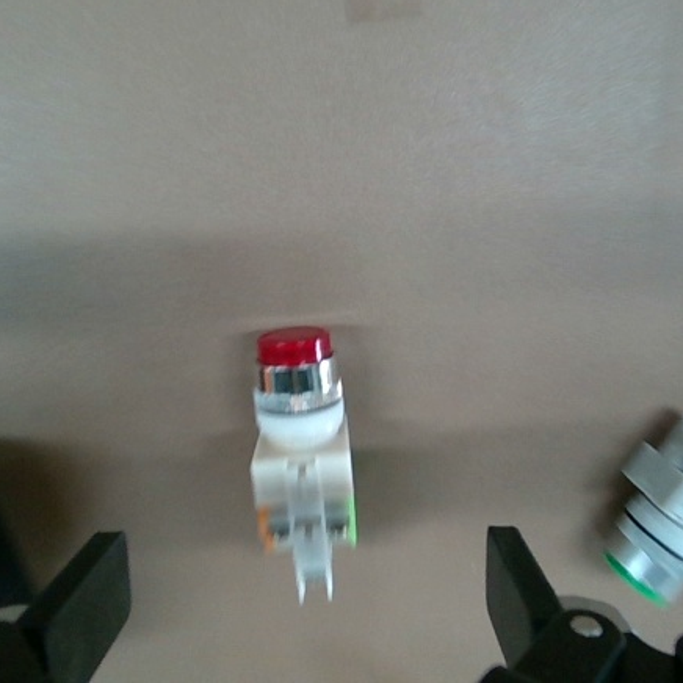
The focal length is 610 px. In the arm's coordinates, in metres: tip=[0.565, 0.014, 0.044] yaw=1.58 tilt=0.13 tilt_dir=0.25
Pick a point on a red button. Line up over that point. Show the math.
Red button: at (304, 345)
Where the gripper would land: (313, 503)
Gap right in the picture ≈ -0.002 m
Gap up in the picture ≈ 0.048 m
Picture right, in the arm's axes = (cos(yaw), sin(yaw)) = (cos(1.58), sin(1.58)) = (-0.009, 1.000)
Picture up, in the arm's axes = (-sin(yaw), cos(yaw)) = (-1.000, -0.009)
Move = gap right · picture right + gap up · picture up = -0.002 · (-0.009, 1.000) + 0.048 · (-1.000, -0.009) = (-0.048, -0.002) m
Goal = tip + move = (0.565, 0.014) + (-0.048, -0.002) = (0.517, 0.012) m
Distance to move = √((-0.048)² + (-0.002)²) = 0.048 m
Lined up before the move (within 0.02 m)? 0.048 ≥ 0.02, so no
